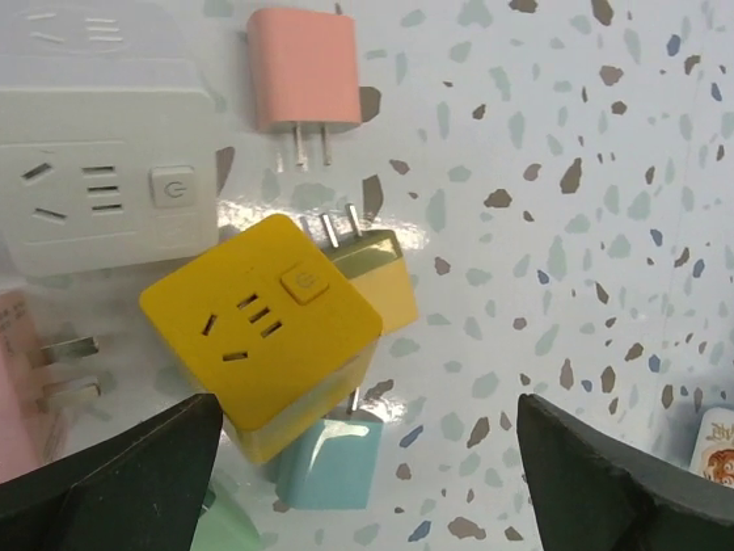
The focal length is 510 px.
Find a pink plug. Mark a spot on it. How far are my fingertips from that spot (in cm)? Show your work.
Where the fingertips would meet: at (366, 403), depth ~ 14.8 cm
Pink plug: at (304, 74), depth ~ 20.0 cm
Forward = object depth - fingertip depth = 20.0 - 14.8 = 5.2 cm
Right of the fingertips ~ -2.7 cm
Down from the fingertips ~ -12.1 cm
Straight-line distance = sqrt(forward**2 + right**2 + down**2) = sqrt(5.2**2 + (-2.7)**2 + (-12.1)**2) = 13.4 cm
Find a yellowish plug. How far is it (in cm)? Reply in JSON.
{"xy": [376, 273], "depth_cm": 22.6}
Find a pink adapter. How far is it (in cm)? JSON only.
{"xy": [0, 394], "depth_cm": 14.2}
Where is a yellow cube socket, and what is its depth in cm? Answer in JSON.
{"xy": [266, 331], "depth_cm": 15.7}
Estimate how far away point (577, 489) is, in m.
0.101
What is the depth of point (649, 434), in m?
0.377
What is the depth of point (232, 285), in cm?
16.0
